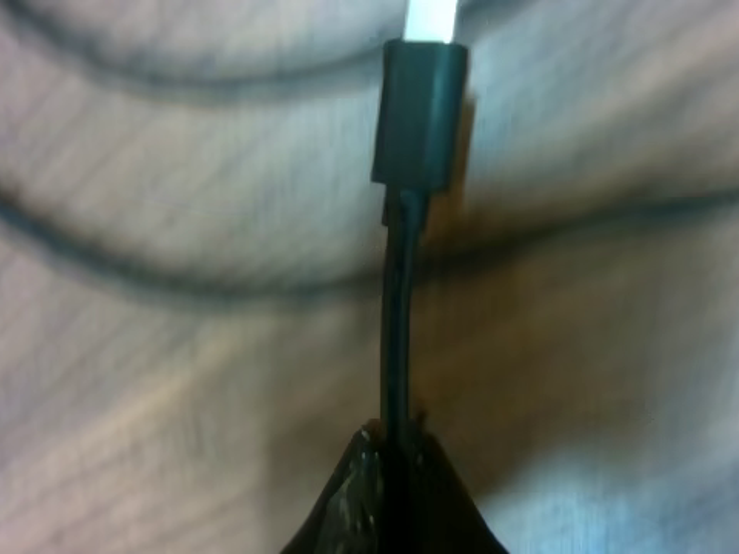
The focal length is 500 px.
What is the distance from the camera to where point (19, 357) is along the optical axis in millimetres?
114

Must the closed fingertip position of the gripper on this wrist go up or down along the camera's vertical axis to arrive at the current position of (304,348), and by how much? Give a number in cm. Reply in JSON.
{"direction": "up", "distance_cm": 2.0}

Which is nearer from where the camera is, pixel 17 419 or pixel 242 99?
pixel 242 99

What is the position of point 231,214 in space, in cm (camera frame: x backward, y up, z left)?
(-9.8, 1.2, 2.6)

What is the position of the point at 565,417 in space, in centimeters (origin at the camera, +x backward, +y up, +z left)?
(-9.1, -2.6, -3.7)

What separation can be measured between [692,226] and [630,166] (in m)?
0.015

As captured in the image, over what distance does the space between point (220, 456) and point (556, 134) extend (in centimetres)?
9.2

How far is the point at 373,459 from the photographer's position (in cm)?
7.9

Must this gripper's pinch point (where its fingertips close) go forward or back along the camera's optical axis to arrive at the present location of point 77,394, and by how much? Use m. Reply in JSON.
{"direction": "forward", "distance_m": 0.017}

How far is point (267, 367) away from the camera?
10.2 centimetres

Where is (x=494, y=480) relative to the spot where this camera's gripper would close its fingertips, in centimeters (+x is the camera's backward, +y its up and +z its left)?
(-0.1, -0.5, -1.7)

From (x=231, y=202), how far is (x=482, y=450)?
0.068 metres

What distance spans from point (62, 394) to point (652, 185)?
12.6 centimetres

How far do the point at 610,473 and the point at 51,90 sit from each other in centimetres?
13.1

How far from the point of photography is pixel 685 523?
89 mm

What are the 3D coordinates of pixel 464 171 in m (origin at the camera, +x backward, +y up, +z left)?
(-0.088, 0.019, -0.017)

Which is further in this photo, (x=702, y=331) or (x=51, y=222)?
(x=51, y=222)

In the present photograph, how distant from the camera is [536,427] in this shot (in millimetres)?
92

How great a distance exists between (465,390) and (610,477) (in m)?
0.032

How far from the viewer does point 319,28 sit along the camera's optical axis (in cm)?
8.9

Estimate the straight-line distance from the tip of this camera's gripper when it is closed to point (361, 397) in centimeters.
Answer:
1.4

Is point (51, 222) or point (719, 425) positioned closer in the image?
point (719, 425)

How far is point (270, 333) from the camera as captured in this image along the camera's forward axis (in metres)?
0.100

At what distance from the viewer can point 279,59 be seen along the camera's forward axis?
0.299ft

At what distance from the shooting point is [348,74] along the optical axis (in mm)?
89
